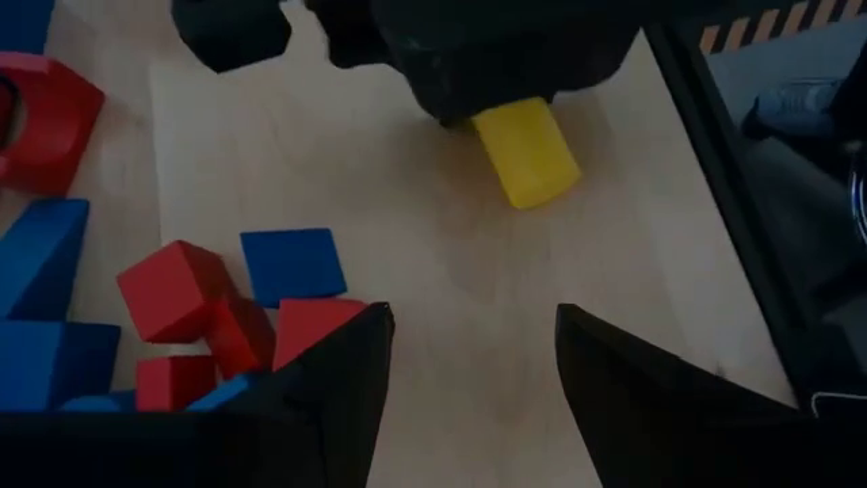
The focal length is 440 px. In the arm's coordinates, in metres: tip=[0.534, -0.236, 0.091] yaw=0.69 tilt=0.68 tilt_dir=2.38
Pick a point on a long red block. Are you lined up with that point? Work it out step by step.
Long red block: at (312, 317)
Where the gripper would land, going straight down: (479, 354)
Offset right in the picture ≈ -0.061 m
Offset up in the picture ≈ 0.010 m
Picture right, in the arm's axes = (cos(yaw), sin(yaw)) = (cos(0.69), sin(0.69)) = (0.771, 0.637)
Picture up, in the arm's axes = (-sin(yaw), cos(yaw)) = (-0.637, 0.771)
Move = offset right · picture right + offset up · picture up = -0.061 · (0.771, 0.637) + 0.010 · (-0.637, 0.771) = (-0.053, -0.031) m
Target = tip + move = (0.534, -0.236) + (-0.053, -0.031) = (0.481, -0.267) m
Length of the move = √((-0.053)² + (-0.031)²) = 0.061 m
Lined up (within 0.02 m)? 0.061 ≥ 0.02, so no
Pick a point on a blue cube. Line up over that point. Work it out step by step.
Blue cube: at (293, 262)
Where the gripper would land, going straight down: (479, 354)
Offset right in the picture ≈ -0.077 m
Offset up in the picture ≈ 0.036 m
Picture right, in the arm's axes = (cos(yaw), sin(yaw)) = (cos(0.69), sin(0.69)) = (0.771, 0.637)
Picture up, in the arm's axes = (-sin(yaw), cos(yaw)) = (-0.637, 0.771)
Move = offset right · picture right + offset up · picture up = -0.077 · (0.771, 0.637) + 0.036 · (-0.637, 0.771) = (-0.082, -0.021) m
Target = tip + move = (0.534, -0.236) + (-0.082, -0.021) = (0.452, -0.257) m
Length of the move = √((-0.082)² + (-0.021)²) = 0.085 m
Lined up before the move (within 0.02 m)? 0.085 ≥ 0.02, so no
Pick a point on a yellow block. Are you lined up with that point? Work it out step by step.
Yellow block: at (519, 130)
Where the gripper would land, going straight down: (479, 354)
Offset right in the picture ≈ 0.019 m
Offset up in the picture ≈ 0.083 m
Picture right, in the arm's axes = (cos(yaw), sin(yaw)) = (cos(0.69), sin(0.69)) = (0.771, 0.637)
Picture up, in the arm's axes = (-sin(yaw), cos(yaw)) = (-0.637, 0.771)
Move = offset right · picture right + offset up · picture up = 0.019 · (0.771, 0.637) + 0.083 · (-0.637, 0.771) = (-0.038, 0.076) m
Target = tip + move = (0.534, -0.236) + (-0.038, 0.076) = (0.496, -0.160) m
Length of the move = √((-0.038)² + 0.076²) = 0.085 m
Lined up (within 0.02 m)? 0.085 ≥ 0.02, so no
